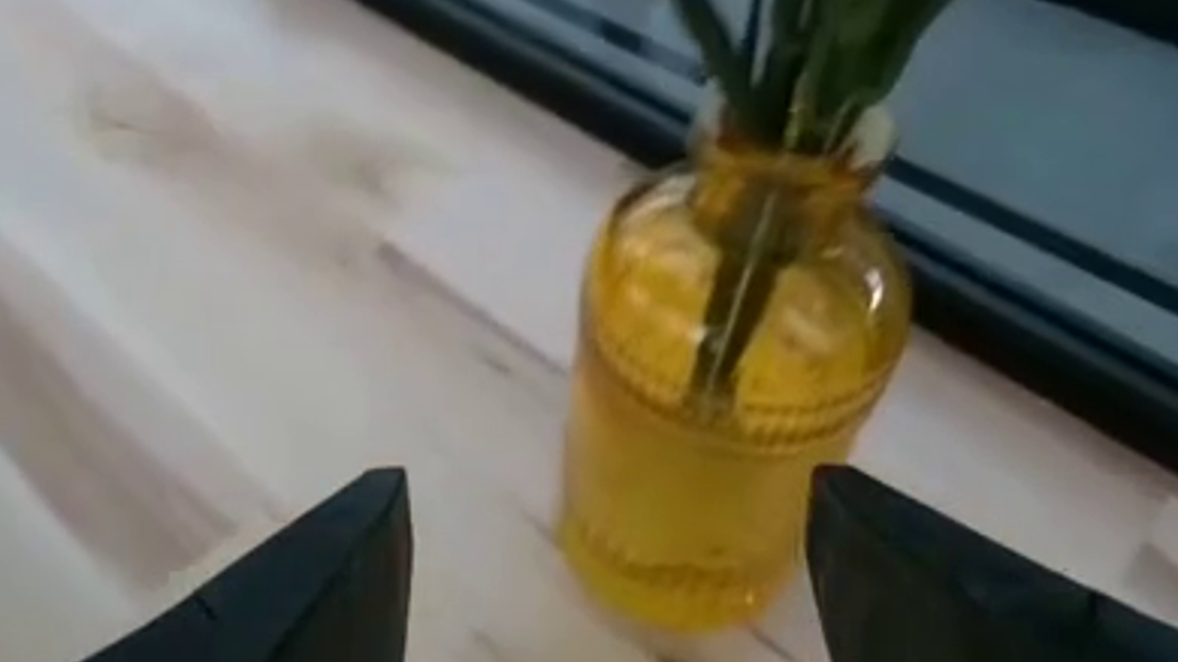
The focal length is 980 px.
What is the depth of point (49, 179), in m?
0.34
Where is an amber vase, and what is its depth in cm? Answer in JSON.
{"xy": [744, 291], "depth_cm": 17.2}
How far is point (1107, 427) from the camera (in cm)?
28.9
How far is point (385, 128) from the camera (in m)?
0.37
